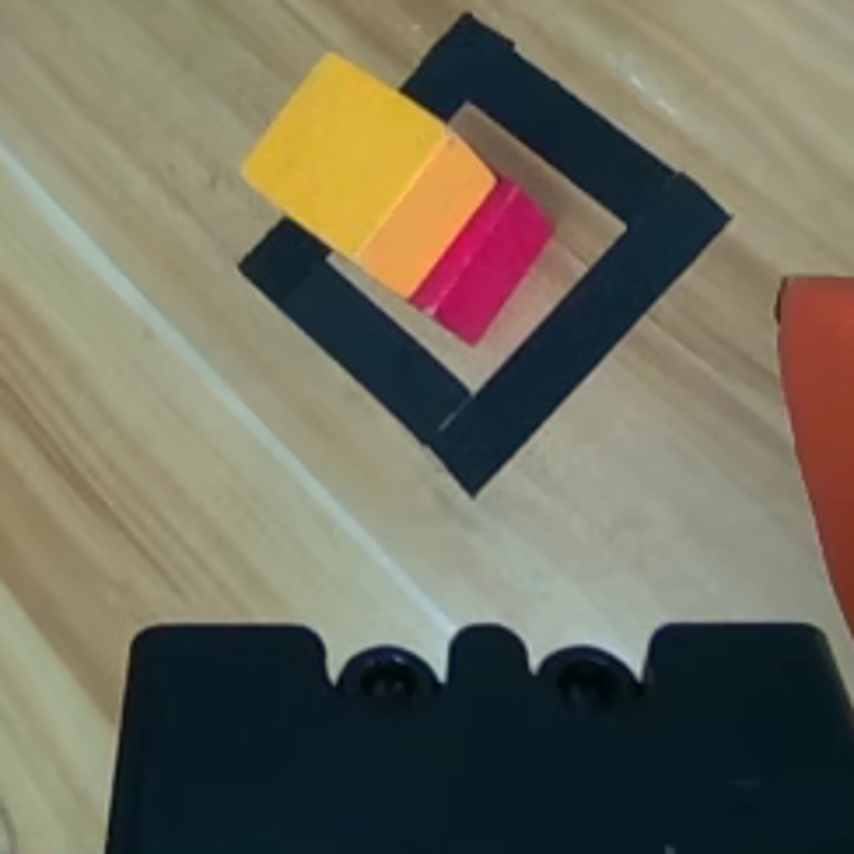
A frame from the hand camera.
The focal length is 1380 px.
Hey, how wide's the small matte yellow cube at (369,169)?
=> 5.2 centimeters
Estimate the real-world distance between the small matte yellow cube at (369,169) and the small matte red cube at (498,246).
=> 5.6 centimeters
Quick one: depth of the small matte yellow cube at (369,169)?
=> 31.8 centimeters
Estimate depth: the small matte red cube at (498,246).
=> 35.8 centimeters
